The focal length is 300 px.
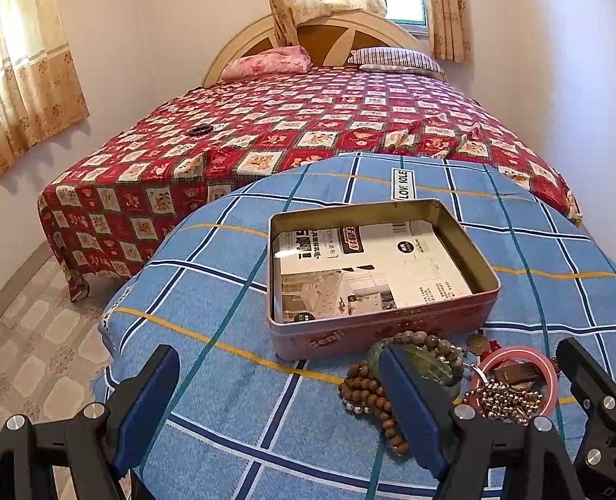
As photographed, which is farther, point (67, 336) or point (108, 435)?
point (67, 336)

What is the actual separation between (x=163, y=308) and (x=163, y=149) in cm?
65.7

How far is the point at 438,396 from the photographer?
7.6 cm

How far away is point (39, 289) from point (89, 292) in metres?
0.487

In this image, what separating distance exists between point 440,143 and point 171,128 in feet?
2.995

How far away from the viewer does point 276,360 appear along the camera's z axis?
0.241 m

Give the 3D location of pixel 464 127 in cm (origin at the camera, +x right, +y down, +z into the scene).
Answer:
(43.5, -33.8, 70.8)

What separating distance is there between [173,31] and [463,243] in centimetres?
289.0

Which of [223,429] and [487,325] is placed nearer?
[223,429]

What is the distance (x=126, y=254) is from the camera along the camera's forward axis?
848mm

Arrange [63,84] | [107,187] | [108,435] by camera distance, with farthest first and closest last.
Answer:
[63,84]
[107,187]
[108,435]

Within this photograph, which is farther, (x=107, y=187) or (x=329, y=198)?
(x=107, y=187)

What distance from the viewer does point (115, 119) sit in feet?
6.235

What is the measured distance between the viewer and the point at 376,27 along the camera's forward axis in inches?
70.42

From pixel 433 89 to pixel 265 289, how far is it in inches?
55.16

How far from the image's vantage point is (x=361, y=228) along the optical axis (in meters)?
0.353

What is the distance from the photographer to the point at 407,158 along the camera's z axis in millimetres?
508

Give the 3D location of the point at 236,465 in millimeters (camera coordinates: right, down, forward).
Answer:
(-44, 142, 160)

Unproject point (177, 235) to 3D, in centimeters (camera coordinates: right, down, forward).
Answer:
(-18.0, -2.2, 39.4)

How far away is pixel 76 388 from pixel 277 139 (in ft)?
3.585

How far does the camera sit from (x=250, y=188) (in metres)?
0.458

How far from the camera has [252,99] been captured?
1189mm

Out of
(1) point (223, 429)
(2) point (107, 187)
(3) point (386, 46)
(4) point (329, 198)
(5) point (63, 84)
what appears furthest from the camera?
(3) point (386, 46)
